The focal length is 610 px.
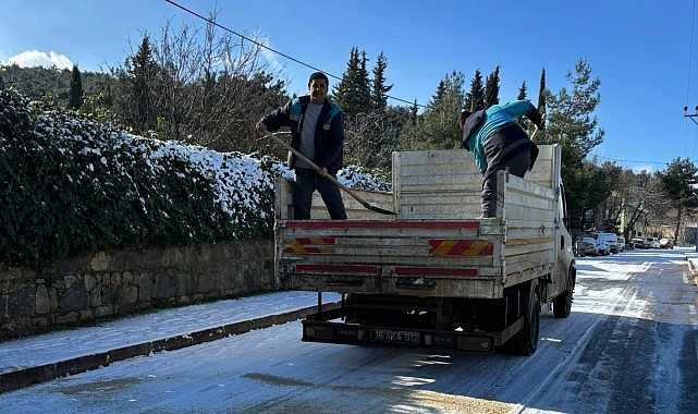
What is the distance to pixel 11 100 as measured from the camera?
7.31 metres

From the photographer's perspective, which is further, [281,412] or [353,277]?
[353,277]

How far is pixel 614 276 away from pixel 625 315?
9.95 meters

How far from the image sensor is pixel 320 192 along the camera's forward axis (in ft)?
23.2

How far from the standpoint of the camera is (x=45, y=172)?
7.30 metres

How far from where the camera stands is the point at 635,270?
22812 mm

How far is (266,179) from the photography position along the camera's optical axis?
12.4 m

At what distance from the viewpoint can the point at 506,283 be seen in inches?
214

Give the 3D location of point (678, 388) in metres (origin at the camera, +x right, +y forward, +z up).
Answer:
(3.14, 5.82, -1.73)

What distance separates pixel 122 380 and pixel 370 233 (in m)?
2.71

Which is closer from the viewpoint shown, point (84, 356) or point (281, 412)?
point (281, 412)

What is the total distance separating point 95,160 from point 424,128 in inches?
1056

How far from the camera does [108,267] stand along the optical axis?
8.30m

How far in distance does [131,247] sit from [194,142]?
779 centimetres

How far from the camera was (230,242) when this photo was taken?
429 inches

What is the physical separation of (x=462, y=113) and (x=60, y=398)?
17.7 ft

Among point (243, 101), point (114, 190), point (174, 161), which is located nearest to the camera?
point (114, 190)

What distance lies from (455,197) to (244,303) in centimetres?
408

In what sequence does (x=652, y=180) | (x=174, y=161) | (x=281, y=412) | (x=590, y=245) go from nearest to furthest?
(x=281, y=412) < (x=174, y=161) < (x=590, y=245) < (x=652, y=180)

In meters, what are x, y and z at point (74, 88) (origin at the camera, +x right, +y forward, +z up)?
(-16.73, 37.22, 7.20)

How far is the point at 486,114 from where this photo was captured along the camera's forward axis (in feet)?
24.0

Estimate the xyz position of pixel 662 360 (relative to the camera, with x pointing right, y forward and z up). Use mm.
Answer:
(3623, 7055, -1768)

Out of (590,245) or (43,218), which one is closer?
(43,218)
